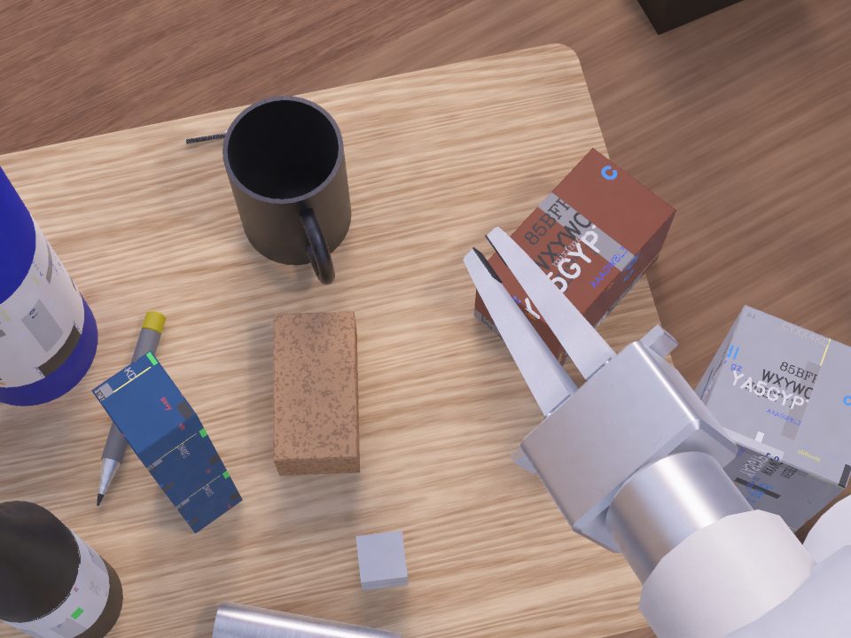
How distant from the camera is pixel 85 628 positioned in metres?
0.807

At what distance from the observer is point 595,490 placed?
0.568 meters

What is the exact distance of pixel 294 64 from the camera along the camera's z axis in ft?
5.865

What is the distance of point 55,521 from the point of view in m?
0.729

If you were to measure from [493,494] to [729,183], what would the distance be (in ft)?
0.897

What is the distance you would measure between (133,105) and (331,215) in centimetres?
95.3

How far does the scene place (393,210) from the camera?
948 millimetres

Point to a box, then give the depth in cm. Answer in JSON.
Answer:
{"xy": [587, 244], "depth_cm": 85.3}

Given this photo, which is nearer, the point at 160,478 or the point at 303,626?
the point at 160,478

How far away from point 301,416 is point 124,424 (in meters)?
0.174

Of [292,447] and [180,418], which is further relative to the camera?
[292,447]

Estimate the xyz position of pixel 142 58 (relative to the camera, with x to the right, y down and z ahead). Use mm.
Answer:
(-364, -336, 1791)

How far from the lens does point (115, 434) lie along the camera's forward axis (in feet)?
2.882

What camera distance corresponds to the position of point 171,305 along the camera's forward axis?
3.031 ft

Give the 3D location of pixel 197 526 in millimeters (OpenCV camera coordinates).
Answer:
(-141, 128, 859)

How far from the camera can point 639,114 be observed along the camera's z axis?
3.195ft

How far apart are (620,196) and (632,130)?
121 mm
